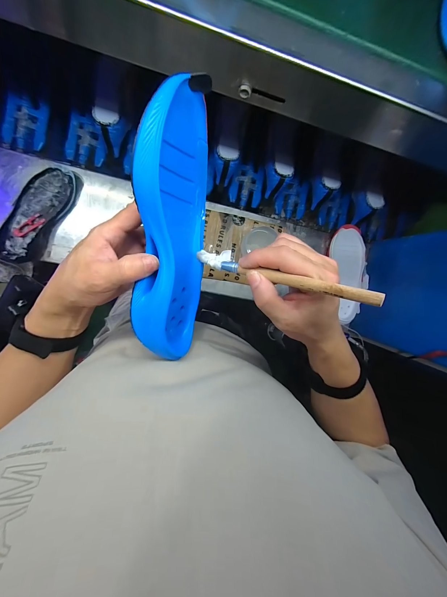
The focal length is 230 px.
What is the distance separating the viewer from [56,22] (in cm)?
49.2

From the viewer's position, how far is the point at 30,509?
0.480ft

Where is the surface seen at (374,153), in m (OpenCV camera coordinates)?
(0.430, -0.410, 0.665)

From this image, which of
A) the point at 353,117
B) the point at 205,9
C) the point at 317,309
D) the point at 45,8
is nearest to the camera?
the point at 317,309

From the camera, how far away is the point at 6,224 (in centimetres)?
52.7

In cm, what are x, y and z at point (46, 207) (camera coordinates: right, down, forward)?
(-41.6, -21.3, 55.1)

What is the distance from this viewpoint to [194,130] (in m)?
0.227

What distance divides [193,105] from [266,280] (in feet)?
0.559

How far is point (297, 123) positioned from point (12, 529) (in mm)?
793

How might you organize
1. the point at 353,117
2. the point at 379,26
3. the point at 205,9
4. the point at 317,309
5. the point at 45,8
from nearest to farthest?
the point at 317,309 < the point at 205,9 < the point at 379,26 < the point at 45,8 < the point at 353,117

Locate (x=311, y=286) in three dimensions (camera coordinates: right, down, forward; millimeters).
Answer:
(71, -10, 189)

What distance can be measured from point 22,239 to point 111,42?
493mm

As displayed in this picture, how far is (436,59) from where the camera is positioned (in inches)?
10.98

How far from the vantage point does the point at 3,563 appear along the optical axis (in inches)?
5.04

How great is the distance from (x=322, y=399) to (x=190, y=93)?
389 mm

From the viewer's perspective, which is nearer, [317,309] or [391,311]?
[317,309]

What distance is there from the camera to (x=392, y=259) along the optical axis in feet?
2.149

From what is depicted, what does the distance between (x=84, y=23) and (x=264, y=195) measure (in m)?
0.538

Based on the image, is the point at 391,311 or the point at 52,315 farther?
the point at 391,311

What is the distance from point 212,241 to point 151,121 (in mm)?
452

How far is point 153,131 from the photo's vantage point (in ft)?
0.586

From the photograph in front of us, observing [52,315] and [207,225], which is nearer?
[52,315]

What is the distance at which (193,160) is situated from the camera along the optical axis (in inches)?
9.54
